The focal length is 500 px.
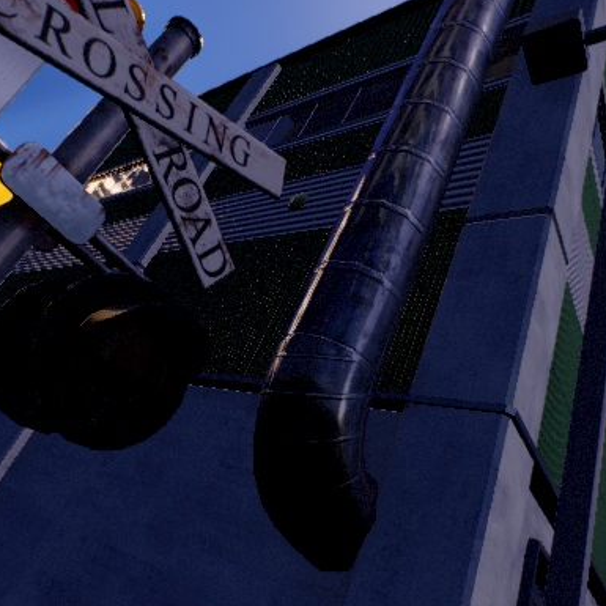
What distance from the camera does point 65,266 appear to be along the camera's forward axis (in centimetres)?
1359

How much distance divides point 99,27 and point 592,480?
3.68 metres

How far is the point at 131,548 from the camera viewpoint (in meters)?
5.88

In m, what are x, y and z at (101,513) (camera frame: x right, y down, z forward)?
(-2.68, 2.81, 6.54)

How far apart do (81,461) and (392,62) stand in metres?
9.65

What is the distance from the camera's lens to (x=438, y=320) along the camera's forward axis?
541cm

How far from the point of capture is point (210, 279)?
270cm

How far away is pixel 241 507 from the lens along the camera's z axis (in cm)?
543

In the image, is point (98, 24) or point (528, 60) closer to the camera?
point (98, 24)

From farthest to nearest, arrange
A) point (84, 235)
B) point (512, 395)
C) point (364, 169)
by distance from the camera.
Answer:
point (364, 169) → point (512, 395) → point (84, 235)

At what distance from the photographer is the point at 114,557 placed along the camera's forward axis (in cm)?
593

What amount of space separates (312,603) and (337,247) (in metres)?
3.23

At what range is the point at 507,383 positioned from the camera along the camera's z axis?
4.53 m

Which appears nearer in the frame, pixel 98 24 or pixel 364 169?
pixel 98 24

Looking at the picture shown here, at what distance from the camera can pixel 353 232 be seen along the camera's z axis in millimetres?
4924

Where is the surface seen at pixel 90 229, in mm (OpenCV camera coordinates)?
(-912, -314, 2151)

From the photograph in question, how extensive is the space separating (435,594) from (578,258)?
570 cm

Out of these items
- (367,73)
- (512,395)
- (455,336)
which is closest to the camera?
(512,395)

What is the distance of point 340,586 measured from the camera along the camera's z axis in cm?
434

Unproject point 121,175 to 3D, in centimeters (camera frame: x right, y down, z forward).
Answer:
(-598, -418, 1664)

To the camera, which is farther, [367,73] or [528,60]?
[367,73]

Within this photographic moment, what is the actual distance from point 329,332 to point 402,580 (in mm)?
2041

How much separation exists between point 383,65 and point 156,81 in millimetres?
9630
